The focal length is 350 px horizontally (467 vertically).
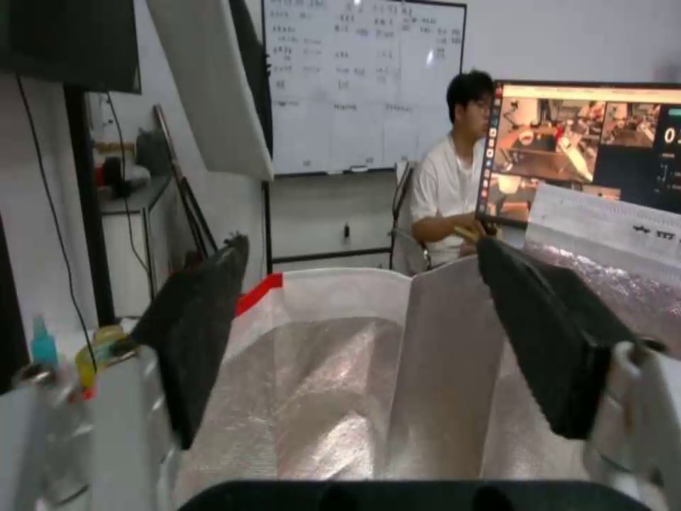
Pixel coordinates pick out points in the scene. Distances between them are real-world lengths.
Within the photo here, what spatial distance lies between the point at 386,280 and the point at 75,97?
1.16 metres

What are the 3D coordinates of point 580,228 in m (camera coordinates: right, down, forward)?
(0.154, -0.013, 0.222)

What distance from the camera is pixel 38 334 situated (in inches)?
31.95

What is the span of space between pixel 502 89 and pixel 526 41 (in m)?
2.16

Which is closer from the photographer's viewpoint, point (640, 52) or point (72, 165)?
point (72, 165)

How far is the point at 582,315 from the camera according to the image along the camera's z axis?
86mm

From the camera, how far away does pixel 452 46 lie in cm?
271.1

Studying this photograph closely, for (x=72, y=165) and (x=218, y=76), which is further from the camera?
(x=218, y=76)

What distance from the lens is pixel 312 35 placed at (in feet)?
7.89

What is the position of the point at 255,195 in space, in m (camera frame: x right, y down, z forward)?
(-0.693, -0.350, 2.718)

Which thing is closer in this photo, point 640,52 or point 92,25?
point 92,25

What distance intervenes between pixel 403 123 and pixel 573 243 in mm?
2685

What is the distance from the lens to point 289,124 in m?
2.52

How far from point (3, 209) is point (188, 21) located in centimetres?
83.6

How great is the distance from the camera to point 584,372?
7.8 cm

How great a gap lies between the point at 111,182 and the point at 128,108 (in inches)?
33.84

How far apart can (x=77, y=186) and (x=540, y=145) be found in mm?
1504

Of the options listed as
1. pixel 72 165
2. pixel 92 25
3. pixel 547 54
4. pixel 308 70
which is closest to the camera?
pixel 92 25

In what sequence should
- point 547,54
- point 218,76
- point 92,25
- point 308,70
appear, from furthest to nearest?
point 547,54, point 308,70, point 218,76, point 92,25

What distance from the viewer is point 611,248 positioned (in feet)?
0.69

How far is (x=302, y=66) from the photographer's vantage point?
2.44 meters

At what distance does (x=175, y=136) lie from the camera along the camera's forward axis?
8.056 ft

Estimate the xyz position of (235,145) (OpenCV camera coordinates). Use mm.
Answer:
(-481, -369, 1546)
